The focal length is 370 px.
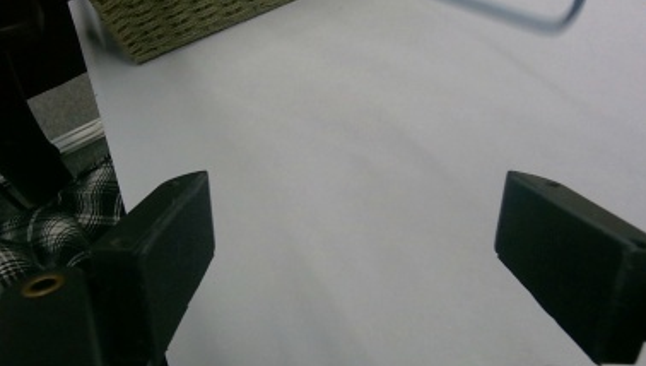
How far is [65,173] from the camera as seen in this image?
0.493 metres

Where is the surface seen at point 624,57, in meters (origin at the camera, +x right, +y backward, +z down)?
(0.257, -0.313, -0.107)

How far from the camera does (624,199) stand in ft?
0.817

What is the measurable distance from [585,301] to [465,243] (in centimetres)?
17.9

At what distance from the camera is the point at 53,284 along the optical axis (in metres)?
0.062

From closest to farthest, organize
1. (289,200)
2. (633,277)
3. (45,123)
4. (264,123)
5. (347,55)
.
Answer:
(633,277), (289,200), (264,123), (347,55), (45,123)

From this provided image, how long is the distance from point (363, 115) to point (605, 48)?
0.221 meters

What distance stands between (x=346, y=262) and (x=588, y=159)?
7.51 inches

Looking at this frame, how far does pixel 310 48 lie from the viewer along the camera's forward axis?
36.4 centimetres

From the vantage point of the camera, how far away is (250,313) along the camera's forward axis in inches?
9.44

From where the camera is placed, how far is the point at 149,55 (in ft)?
1.230

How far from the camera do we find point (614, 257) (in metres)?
0.067

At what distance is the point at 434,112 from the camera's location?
307mm

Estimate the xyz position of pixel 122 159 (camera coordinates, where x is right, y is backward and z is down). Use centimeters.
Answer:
(-17.4, -31.9, -2.0)

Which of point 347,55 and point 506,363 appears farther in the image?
point 347,55

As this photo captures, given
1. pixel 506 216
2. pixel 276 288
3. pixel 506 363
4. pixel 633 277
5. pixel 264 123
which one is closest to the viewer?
pixel 633 277

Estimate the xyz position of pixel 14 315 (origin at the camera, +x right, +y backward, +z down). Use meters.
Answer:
(-0.046, -0.055, 0.020)

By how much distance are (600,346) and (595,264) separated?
0.61 inches

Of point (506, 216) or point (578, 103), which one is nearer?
point (506, 216)

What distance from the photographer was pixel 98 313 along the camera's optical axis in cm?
5.9

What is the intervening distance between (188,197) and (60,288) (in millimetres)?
31

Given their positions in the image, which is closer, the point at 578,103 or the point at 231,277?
the point at 231,277

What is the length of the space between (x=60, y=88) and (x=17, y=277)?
53.78 inches
